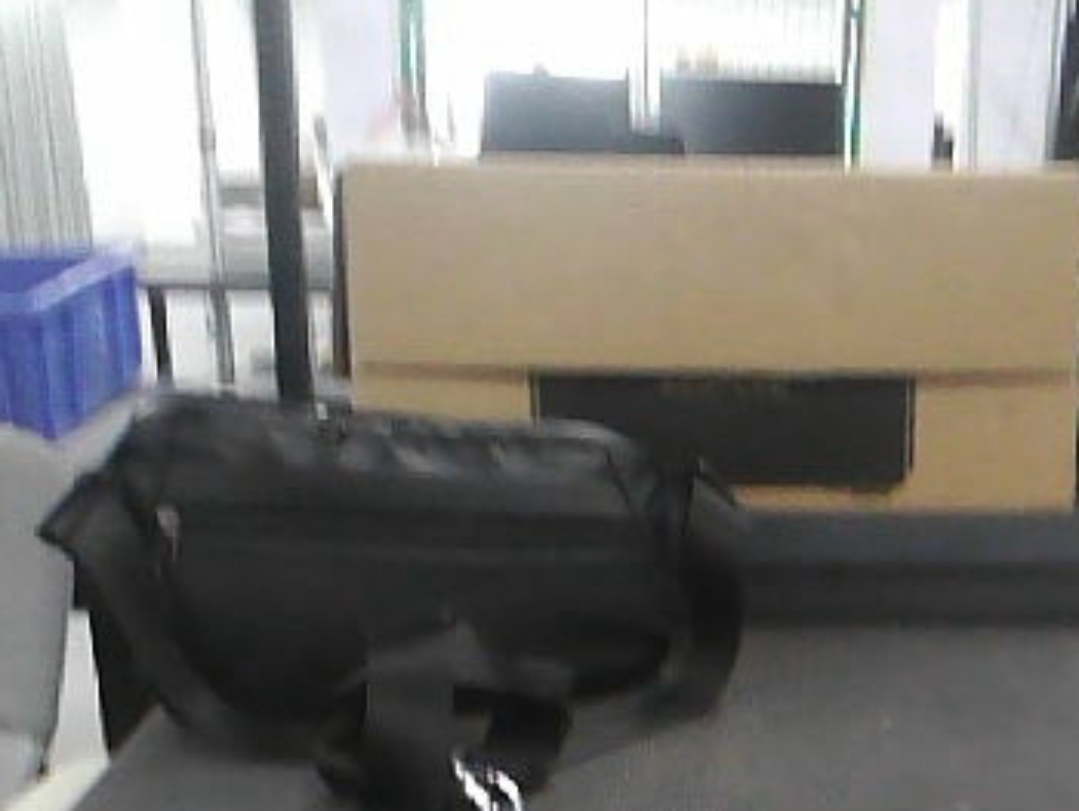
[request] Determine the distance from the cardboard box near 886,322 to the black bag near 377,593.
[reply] About 35.3 centimeters apart.
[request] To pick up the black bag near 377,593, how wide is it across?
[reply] Close to 33.0 centimeters.
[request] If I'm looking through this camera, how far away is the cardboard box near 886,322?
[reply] About 92.3 centimeters.
